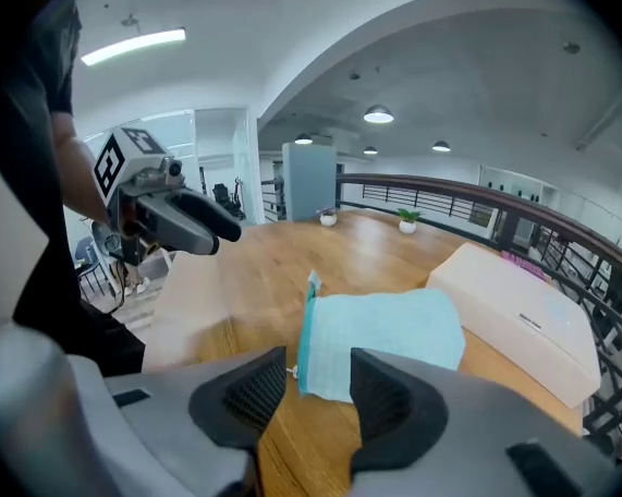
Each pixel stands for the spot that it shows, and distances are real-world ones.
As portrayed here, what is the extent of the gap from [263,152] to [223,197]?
6.115 feet

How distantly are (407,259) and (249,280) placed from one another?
0.375 metres

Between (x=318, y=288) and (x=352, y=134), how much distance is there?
6.666 metres

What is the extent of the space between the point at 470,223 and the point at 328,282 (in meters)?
6.495

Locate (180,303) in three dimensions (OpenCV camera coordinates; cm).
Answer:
(-24.6, 9.6, 25.3)

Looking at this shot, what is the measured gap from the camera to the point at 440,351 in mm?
114

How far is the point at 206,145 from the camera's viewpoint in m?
4.023

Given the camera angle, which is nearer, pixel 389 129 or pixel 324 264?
pixel 324 264

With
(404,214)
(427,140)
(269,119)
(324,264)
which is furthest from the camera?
(427,140)

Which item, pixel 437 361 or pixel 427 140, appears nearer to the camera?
pixel 437 361

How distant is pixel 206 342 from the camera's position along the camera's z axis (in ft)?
0.596

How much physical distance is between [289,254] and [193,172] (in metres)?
3.076

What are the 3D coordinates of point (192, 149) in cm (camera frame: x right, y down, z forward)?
(-199.3, -169.4, 228.3)

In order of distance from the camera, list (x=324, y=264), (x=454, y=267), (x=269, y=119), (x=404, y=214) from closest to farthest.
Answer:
1. (x=454, y=267)
2. (x=324, y=264)
3. (x=404, y=214)
4. (x=269, y=119)

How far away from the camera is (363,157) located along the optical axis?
19.093 ft

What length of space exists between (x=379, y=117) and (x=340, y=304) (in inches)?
131.01

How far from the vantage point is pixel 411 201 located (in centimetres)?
570.8

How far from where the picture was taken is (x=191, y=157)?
230.7 centimetres

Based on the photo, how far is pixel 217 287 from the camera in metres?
0.299

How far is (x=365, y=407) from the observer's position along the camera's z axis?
0.195 ft

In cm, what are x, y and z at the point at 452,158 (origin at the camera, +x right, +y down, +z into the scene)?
(448.2, -305.6, 399.0)

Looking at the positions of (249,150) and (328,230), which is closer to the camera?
(328,230)

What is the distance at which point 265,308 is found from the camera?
24.3cm
